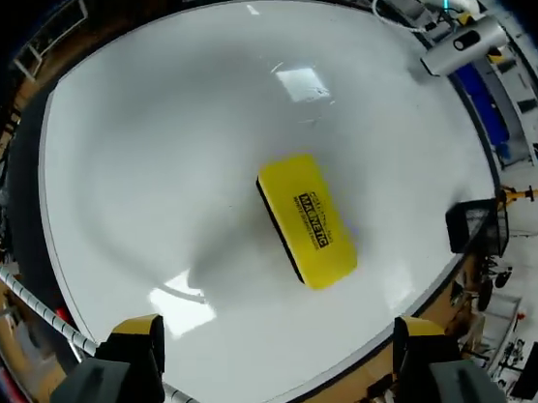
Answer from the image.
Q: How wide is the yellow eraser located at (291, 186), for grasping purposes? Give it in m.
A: It measures about 0.050m.
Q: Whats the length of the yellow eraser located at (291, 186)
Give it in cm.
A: About 10.9cm.
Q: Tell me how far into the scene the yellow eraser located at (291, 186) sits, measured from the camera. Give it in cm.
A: Roughly 15.6cm from the viewpoint.
